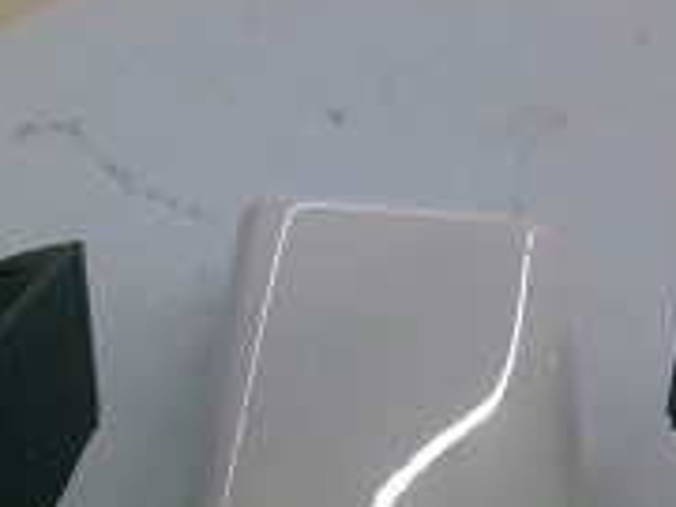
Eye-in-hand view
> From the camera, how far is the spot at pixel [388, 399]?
10.3 cm.
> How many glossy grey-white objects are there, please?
There is one glossy grey-white object.
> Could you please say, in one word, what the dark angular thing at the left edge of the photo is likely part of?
Gripper
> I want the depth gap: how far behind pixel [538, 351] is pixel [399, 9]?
6.9 cm.
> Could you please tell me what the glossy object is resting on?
The glossy object is resting on a pale surface with dark marks.
